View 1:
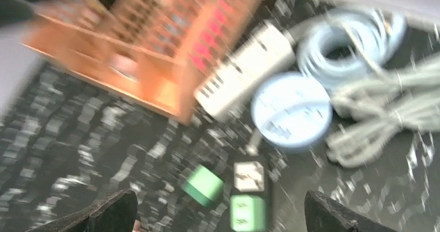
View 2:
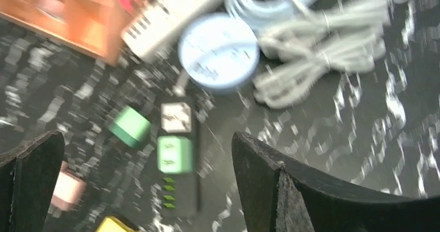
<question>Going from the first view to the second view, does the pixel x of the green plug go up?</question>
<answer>No.</answer>
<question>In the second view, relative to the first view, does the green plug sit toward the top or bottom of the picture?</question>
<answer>Top.</answer>
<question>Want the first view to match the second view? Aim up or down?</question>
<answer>Down.</answer>
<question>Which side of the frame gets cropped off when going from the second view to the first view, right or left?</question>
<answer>Right.</answer>
